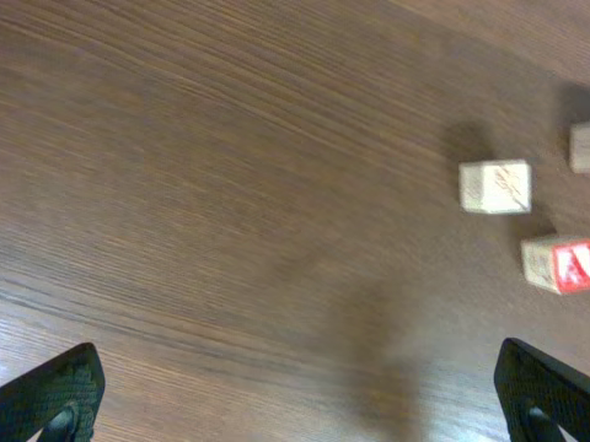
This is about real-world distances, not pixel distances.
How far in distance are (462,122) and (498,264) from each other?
0.105 metres

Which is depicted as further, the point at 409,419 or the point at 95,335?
the point at 409,419

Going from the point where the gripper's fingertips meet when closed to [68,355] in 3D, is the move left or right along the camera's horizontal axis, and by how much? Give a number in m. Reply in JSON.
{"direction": "left", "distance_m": 0.048}

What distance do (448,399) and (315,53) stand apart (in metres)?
0.263

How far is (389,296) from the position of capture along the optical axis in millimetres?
279

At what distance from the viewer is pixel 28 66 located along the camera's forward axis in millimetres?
248

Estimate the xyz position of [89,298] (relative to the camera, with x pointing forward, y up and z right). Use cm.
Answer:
(26.1, -5.1, -13.4)

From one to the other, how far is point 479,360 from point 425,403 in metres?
0.051

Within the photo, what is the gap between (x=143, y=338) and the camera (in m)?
0.266

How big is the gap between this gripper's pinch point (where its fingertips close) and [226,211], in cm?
18.0

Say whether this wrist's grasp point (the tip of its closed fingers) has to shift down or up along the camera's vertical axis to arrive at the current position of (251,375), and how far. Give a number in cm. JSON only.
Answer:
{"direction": "down", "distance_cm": 7.2}

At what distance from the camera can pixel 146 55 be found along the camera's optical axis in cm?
25.3

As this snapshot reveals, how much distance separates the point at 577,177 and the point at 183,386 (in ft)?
1.037

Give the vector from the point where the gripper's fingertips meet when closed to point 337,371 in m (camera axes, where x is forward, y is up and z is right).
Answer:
(0.184, -0.072, 0.029)

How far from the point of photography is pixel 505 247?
28.4 cm

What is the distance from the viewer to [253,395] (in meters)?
0.276

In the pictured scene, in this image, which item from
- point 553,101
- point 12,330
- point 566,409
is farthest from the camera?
point 553,101

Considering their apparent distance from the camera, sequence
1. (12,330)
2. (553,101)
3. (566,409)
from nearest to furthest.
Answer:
(566,409)
(12,330)
(553,101)

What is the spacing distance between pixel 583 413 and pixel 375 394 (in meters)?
0.236

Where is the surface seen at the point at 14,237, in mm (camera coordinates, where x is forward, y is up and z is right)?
(254, -11, -178)

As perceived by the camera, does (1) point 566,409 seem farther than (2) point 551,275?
No

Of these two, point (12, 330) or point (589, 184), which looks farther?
point (589, 184)

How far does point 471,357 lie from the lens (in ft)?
0.944

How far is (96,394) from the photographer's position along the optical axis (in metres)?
0.094

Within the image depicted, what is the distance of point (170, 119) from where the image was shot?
25.7cm

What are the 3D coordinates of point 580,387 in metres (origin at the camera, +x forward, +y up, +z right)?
(0.070, -0.030, 0.052)

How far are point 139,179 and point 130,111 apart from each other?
0.044 metres
